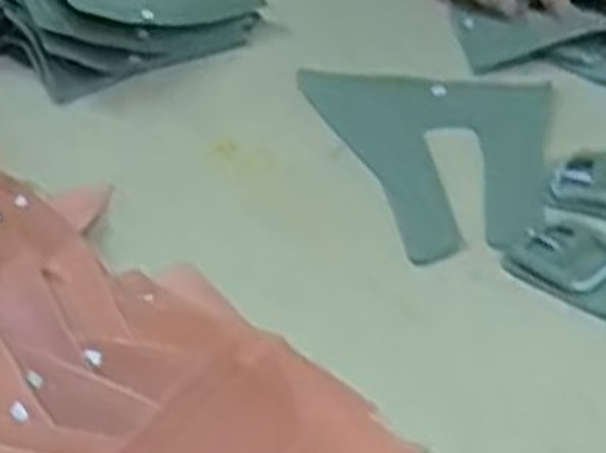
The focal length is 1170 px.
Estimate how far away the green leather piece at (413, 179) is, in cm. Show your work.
Edge pixels: (300, 89), (552, 89)
Physical span ≈ 14.5 cm
Apparent span = 552 − 300 = 252 px
Depth = focal length × physical span ÷ apparent span = 1170 × 14.5 ÷ 252 = 67.3 cm
